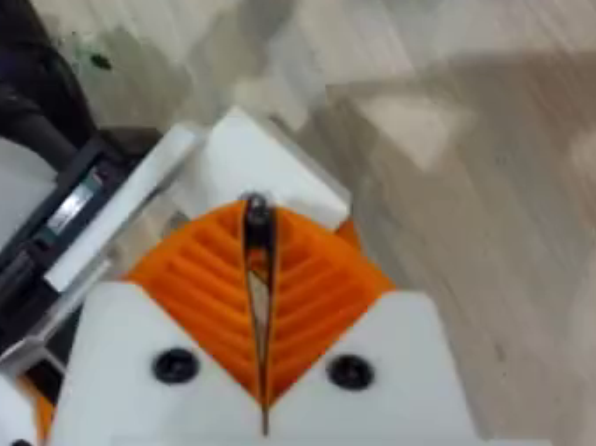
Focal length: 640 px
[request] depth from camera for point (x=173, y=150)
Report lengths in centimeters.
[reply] 19.8 cm
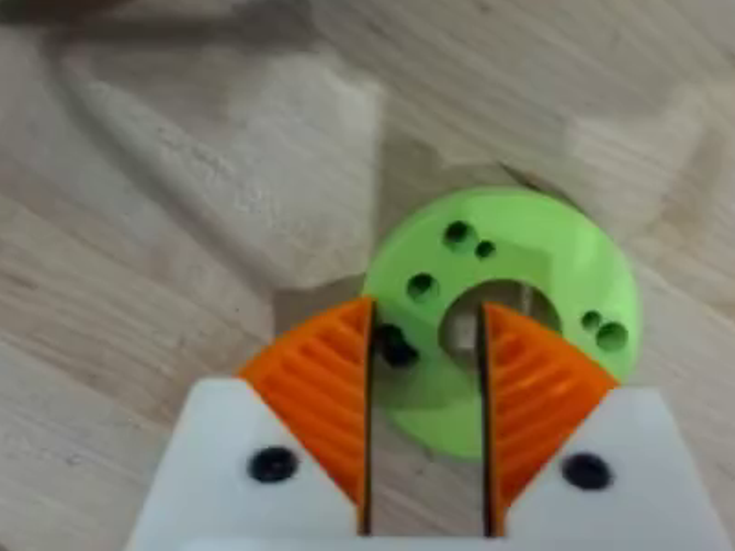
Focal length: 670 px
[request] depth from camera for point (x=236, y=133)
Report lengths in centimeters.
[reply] 20.6 cm
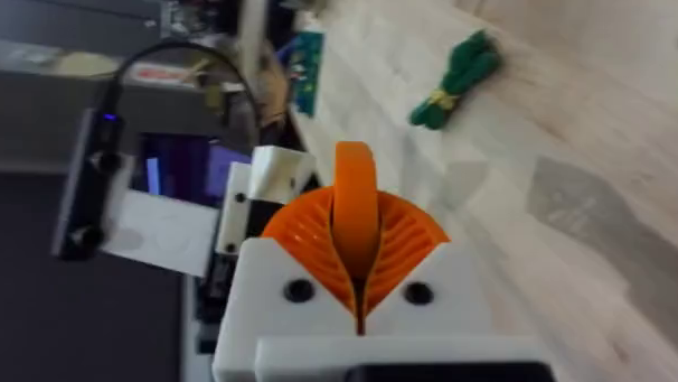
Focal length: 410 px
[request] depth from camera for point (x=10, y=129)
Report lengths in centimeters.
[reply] 296.3 cm
